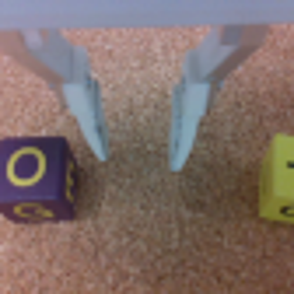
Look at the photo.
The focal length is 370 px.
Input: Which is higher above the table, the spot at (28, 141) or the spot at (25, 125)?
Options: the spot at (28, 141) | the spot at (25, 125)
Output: the spot at (28, 141)
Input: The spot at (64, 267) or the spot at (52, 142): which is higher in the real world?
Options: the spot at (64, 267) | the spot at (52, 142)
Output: the spot at (52, 142)
